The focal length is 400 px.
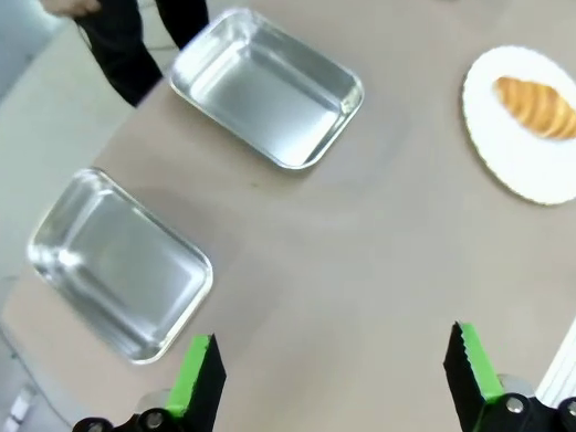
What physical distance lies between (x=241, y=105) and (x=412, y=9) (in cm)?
27.1

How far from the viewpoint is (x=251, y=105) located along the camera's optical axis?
1.459ft

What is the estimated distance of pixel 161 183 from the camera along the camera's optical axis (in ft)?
1.405

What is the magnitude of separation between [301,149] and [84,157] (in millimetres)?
1214

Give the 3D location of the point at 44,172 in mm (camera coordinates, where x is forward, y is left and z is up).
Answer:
(1350, 938, 174)

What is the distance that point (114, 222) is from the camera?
0.416 meters

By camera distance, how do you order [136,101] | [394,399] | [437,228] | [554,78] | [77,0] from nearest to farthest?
[394,399]
[437,228]
[554,78]
[77,0]
[136,101]

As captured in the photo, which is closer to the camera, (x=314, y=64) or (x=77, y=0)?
(x=314, y=64)

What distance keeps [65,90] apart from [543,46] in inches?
62.89

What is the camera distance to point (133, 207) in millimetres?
414

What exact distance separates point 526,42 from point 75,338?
2.347 feet

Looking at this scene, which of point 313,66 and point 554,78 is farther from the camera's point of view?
point 554,78

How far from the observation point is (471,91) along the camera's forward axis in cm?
44.6

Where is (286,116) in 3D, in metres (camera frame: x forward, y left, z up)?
(0.445, 0.002, 0.112)

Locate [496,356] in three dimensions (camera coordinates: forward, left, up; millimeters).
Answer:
(408, -246, -164)

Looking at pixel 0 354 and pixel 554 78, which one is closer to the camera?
pixel 554 78

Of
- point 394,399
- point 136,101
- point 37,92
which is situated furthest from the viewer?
point 37,92

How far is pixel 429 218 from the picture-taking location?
1.415 feet

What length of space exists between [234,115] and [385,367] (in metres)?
0.323

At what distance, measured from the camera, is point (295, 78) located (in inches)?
17.80

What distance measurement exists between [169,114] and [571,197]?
20.03 inches

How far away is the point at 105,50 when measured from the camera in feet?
2.849

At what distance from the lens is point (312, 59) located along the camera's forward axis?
0.414 m
